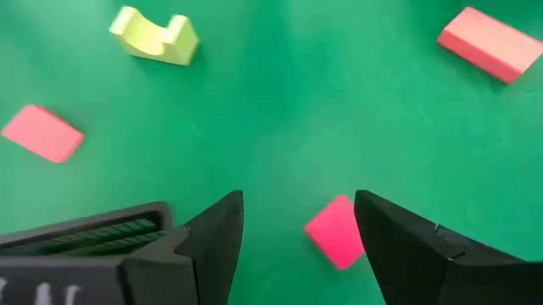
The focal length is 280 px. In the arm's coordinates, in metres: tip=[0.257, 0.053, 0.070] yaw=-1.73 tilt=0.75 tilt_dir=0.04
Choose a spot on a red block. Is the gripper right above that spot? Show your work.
Red block: at (336, 232)
Where the gripper would land: (309, 222)
Gap right in the picture ≈ 0.015 m
Gap up in the picture ≈ -0.009 m
Picture right, in the arm's axes = (cos(yaw), sin(yaw)) = (cos(-1.73), sin(-1.73)) = (-0.159, -0.987)
Picture up, in the arm's axes = (-sin(yaw), cos(yaw)) = (0.987, -0.159)
Move = gap right × picture right + gap up × picture up = 0.015 × (-0.159, -0.987) + (-0.009) × (0.987, -0.159) = (-0.011, -0.013) m
Goal = tip + move = (0.257, 0.053) + (-0.011, -0.013) = (0.246, 0.040) m
Length of the move = √((-0.011)² + (-0.013)²) = 0.017 m
Lined up (within 0.02 m)? 0.017 < 0.02, so yes
